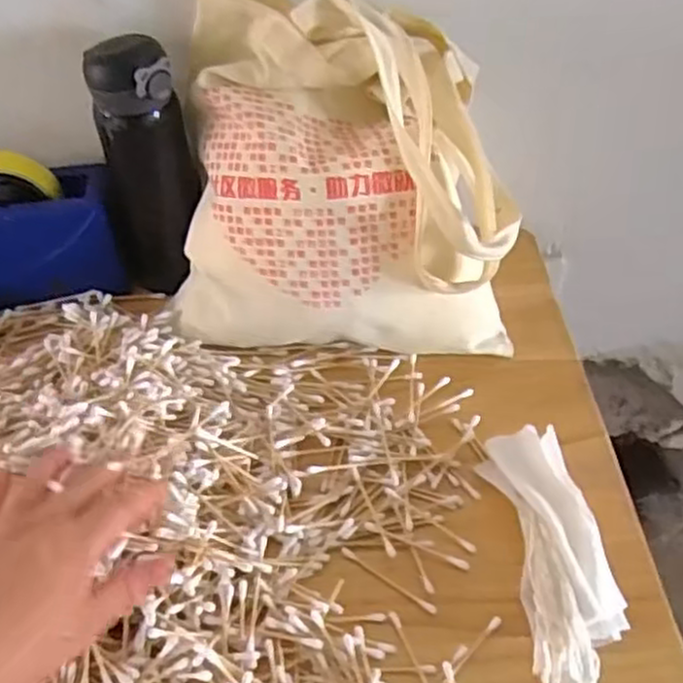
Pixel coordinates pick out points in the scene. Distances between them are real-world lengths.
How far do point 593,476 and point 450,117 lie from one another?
278 mm

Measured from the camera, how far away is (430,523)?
19.75 inches

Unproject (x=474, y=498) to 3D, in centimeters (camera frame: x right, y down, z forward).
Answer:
(9.3, 11.0, 51.9)

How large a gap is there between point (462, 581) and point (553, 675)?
7.7 cm

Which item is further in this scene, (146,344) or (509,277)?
(509,277)

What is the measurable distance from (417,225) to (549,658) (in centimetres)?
29.5

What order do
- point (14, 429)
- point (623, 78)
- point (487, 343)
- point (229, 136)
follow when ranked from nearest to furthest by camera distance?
point (14, 429) → point (229, 136) → point (487, 343) → point (623, 78)

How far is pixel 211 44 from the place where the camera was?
0.55 metres

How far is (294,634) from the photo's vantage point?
43.9cm

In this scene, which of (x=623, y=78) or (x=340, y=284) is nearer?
(x=340, y=284)

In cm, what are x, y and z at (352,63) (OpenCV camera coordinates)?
(0.8, -20.7, 54.9)

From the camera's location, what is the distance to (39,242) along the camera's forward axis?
1.923 ft

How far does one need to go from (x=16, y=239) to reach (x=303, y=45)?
0.27 metres

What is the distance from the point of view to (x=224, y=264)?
1.877 ft

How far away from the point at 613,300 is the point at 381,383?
419 mm

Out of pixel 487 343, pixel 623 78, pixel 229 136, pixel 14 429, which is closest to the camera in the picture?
pixel 14 429

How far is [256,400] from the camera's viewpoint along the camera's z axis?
0.57 m

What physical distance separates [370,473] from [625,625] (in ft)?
0.61

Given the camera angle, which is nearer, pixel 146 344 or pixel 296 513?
pixel 296 513

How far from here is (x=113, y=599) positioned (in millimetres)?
389

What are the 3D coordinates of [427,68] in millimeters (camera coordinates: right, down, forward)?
(61, -194, 524)

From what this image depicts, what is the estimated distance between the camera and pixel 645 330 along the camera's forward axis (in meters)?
0.85

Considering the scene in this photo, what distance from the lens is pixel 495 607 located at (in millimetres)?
469
